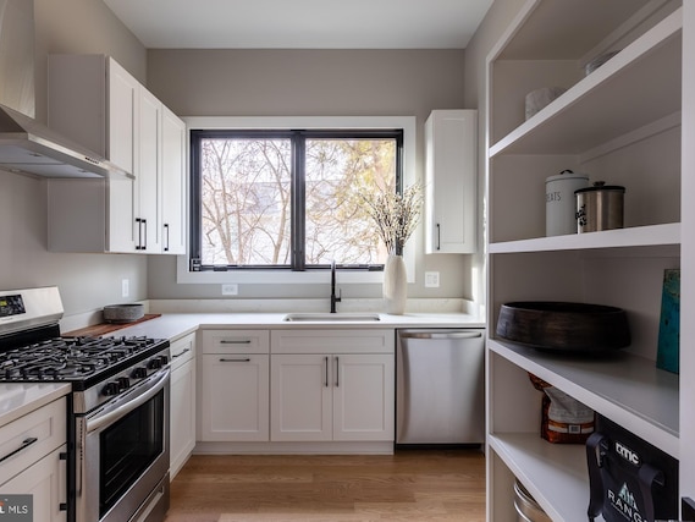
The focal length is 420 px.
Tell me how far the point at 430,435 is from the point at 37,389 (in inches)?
84.7

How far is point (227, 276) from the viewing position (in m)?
3.24

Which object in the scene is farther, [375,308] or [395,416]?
[375,308]

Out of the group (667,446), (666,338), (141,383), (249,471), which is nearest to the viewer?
(667,446)

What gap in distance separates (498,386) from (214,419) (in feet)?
6.14

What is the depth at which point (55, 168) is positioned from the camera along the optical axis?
73.1 inches

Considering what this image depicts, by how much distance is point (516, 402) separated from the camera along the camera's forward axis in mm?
1456

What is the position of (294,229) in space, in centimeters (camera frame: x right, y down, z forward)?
(-41, -25, 330)

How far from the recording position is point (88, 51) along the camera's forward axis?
247cm

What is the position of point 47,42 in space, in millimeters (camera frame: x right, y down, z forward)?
(-1529, -1112, 2130)

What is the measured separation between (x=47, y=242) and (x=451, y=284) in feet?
8.58

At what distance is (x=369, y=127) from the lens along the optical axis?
324 centimetres

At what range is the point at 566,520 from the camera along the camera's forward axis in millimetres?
975

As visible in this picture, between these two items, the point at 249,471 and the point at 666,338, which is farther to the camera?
the point at 249,471

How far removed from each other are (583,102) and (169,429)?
2159mm

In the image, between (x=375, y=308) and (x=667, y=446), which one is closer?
(x=667, y=446)

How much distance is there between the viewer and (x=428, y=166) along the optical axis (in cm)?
314

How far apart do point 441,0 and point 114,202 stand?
2.27 meters

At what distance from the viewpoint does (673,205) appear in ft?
3.63

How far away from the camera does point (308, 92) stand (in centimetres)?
325

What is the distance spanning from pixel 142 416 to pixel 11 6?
1.72 meters

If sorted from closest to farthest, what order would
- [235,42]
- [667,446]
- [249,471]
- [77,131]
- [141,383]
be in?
[667,446], [141,383], [77,131], [249,471], [235,42]

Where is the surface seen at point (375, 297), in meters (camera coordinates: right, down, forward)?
(0.22, 0.28, 3.27)
